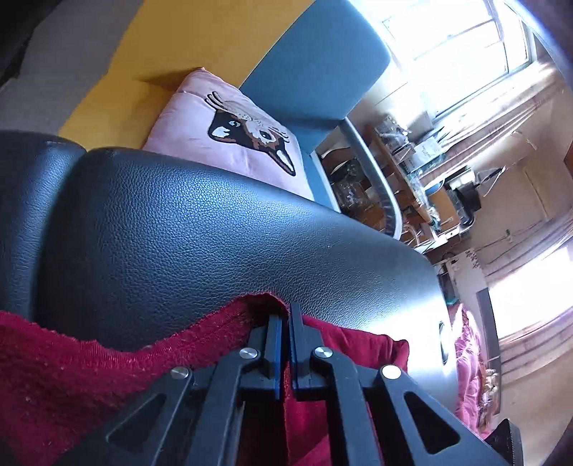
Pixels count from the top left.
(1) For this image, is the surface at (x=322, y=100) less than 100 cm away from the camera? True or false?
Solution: True.
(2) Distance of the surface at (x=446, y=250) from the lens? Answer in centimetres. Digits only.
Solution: 216.5
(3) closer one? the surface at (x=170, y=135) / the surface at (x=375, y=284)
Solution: surface at (x=375, y=284)
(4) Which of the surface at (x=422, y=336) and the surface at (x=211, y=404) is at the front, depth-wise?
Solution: surface at (x=211, y=404)
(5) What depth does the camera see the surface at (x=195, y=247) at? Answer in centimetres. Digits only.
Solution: 11.6
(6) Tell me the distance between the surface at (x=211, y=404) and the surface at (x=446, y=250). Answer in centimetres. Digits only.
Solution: 293.5
